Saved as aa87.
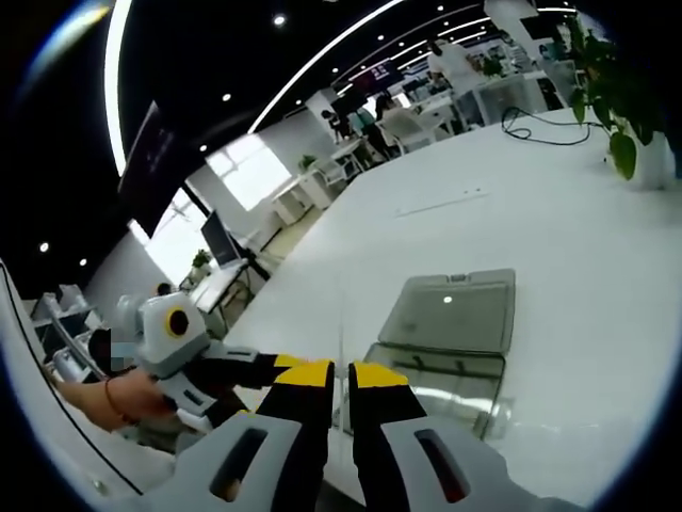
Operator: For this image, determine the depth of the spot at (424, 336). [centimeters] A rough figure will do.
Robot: 25
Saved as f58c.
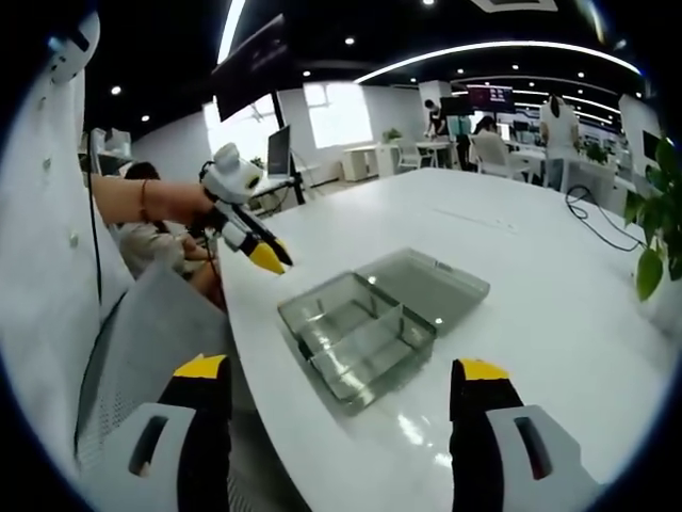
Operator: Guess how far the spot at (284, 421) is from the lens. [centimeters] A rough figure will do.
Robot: 18
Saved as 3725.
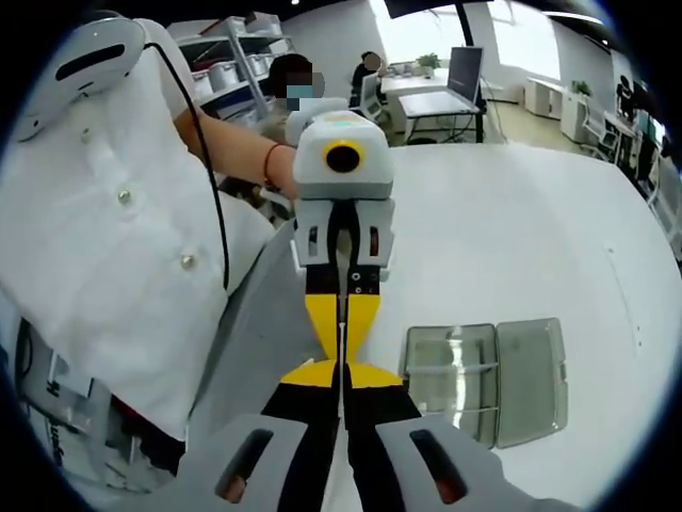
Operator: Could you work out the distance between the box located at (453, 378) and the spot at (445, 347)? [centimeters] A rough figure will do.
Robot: 5
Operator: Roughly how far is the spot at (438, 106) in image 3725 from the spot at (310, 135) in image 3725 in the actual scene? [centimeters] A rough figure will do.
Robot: 77
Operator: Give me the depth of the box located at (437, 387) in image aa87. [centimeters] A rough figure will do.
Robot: 21
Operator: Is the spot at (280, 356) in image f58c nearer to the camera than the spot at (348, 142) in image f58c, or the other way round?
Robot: spot at (280, 356) in image f58c
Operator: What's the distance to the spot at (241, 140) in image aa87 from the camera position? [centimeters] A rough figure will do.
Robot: 466
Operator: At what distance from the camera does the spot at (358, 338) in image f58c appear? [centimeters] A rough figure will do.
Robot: 22
